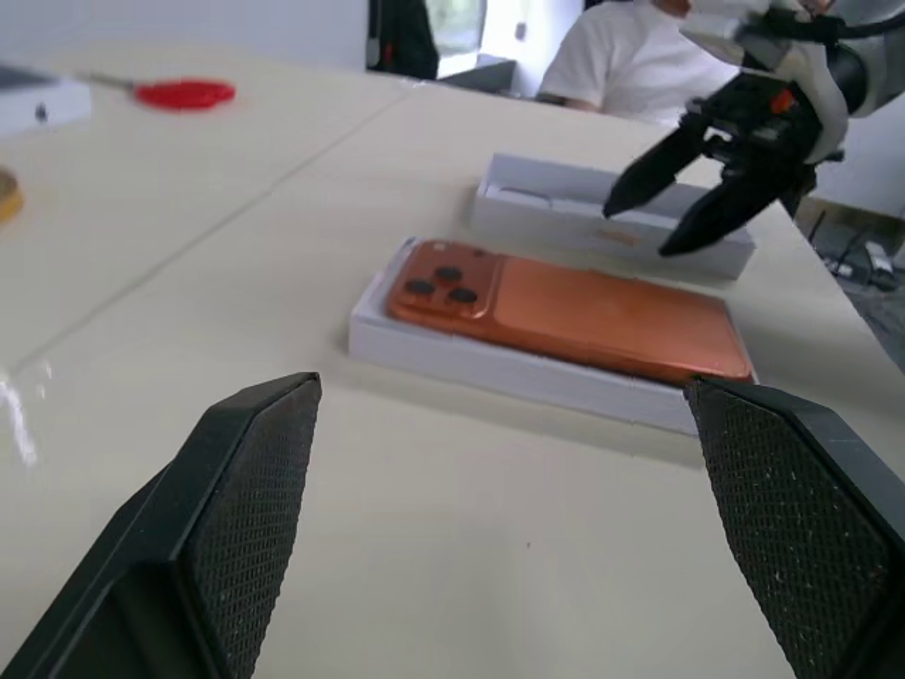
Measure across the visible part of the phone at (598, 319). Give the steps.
Actual span ~ 16.0 cm
Edges: (399, 276), (744, 351)
Apparent span = sqrt((744 - 399)**2 + (351 - 276)**2) = 353 px
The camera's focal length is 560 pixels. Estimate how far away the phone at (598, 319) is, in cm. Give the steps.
Distance = focal length * actual span / apparent span = 560 * 16.0 / 353 = 25.4 cm
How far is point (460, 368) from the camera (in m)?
0.242
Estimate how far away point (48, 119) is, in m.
0.449
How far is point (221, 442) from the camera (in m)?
0.069
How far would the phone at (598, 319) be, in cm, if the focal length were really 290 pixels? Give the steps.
Distance = focal length * actual span / apparent span = 290 * 16.0 / 353 = 13.1 cm
